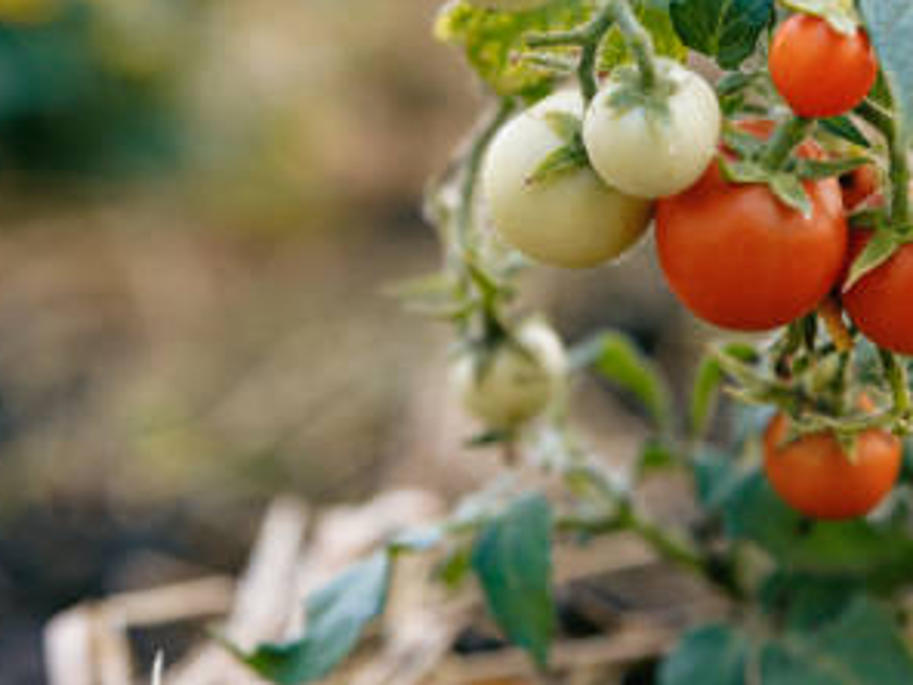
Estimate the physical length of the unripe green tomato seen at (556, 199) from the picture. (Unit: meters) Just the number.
0.027

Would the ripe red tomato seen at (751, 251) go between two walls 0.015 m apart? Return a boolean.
false

